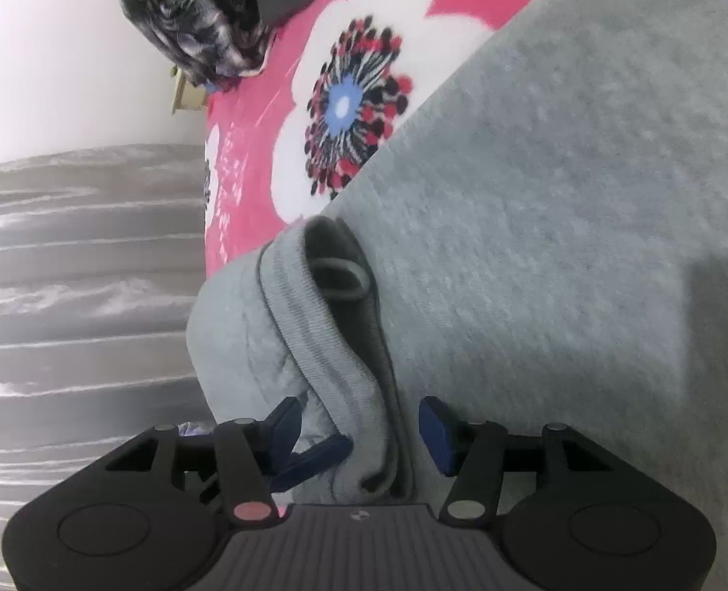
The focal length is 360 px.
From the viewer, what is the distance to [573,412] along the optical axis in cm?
8.3

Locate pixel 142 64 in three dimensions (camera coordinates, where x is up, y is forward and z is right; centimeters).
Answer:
(97.5, 108.0, -91.5)

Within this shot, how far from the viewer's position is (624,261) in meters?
0.076

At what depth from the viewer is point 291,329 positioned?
0.142 meters

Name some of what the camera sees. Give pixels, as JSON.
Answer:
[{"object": "grey sweatshirt", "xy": [559, 226]}, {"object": "folded ribbed band", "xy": [313, 325]}]

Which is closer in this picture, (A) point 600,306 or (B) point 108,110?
(A) point 600,306

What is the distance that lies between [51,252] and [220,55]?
3.747 ft

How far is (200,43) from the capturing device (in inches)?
12.89

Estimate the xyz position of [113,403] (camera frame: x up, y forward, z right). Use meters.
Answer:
(-0.361, 0.986, -0.853)

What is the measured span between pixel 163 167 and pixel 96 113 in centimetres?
43.7

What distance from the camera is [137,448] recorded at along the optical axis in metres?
0.069

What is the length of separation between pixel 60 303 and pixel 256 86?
1128mm

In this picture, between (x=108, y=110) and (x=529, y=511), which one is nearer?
(x=529, y=511)

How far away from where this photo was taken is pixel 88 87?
98.7 centimetres

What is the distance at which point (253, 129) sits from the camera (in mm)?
354

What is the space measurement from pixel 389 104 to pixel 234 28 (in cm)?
30.4

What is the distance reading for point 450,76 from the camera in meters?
0.111

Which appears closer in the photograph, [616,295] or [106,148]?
[616,295]
